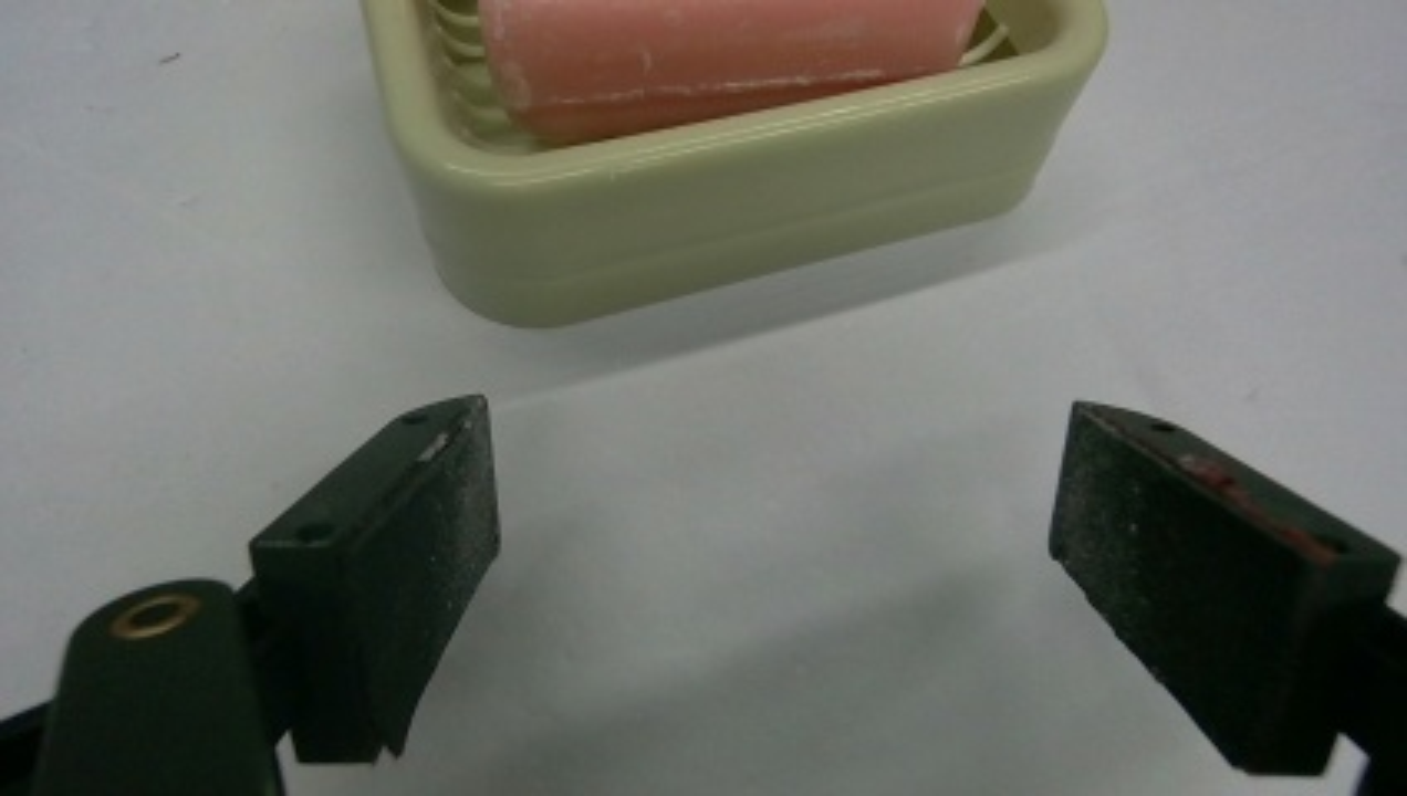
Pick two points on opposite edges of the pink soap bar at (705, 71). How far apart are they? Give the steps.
Actual size ≈ 7.1 cm
Opposite edges: (492, 71), (944, 71)
Size in the image = 944 − 492 = 452 px
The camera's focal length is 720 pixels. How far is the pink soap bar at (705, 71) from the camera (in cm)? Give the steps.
Depth = focal length × actual size ÷ size in the image = 720 × 7.1 ÷ 452 = 11.3 cm
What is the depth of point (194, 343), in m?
0.12
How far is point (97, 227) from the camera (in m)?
0.13
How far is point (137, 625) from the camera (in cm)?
6.1
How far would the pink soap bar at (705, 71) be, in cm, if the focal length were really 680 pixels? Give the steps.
Depth = focal length × actual size ÷ size in the image = 680 × 7.1 ÷ 452 = 10.7 cm
